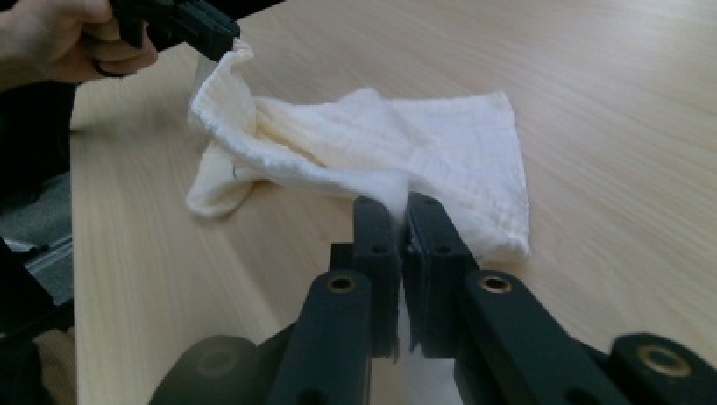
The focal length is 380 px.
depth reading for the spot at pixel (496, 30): 14.6 in.
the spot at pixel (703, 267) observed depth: 7.1 in.
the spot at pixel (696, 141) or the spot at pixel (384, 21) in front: The spot at pixel (696, 141).
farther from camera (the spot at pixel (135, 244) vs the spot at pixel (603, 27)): The spot at pixel (603, 27).
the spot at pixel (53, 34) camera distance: 10.5 in.
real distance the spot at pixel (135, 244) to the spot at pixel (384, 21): 13.4 in.
